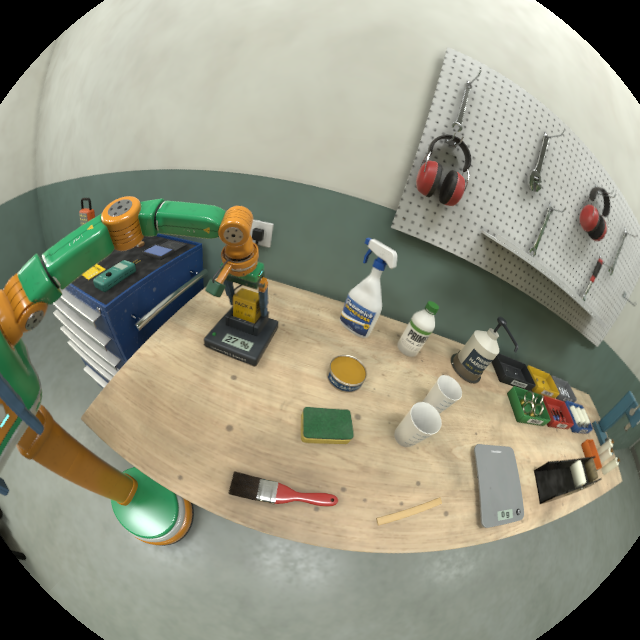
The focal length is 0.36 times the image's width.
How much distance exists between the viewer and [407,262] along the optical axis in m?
0.672

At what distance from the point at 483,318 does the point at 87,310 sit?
1.296 metres

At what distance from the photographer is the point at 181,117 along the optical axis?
0.493 metres

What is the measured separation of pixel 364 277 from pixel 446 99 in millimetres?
616

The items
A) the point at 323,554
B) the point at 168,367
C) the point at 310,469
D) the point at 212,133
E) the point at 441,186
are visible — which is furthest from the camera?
the point at 323,554

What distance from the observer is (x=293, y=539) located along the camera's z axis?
0.245 meters

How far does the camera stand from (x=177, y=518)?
59.4 centimetres

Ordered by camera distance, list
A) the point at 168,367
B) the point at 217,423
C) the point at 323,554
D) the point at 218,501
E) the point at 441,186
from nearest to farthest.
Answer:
the point at 218,501
the point at 217,423
the point at 168,367
the point at 441,186
the point at 323,554

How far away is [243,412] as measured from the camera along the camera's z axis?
40.9 cm

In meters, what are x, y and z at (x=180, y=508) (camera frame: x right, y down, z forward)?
(-0.609, 0.823, 0.645)

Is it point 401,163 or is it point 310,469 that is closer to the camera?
point 310,469

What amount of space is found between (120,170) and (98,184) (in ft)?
0.829

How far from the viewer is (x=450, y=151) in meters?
0.433

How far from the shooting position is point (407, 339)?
629mm

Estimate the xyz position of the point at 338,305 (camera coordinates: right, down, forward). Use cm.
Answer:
(6.2, -4.9, 77.8)

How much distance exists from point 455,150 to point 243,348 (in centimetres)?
74.1

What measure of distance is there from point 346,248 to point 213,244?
1.605 feet

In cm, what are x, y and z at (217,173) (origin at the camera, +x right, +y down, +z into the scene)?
(-34.0, -48.6, 61.3)

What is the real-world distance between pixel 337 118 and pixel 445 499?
0.954 m

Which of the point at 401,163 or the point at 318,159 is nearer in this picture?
the point at 401,163

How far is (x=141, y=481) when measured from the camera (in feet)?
2.089

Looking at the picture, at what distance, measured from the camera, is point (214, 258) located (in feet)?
2.650
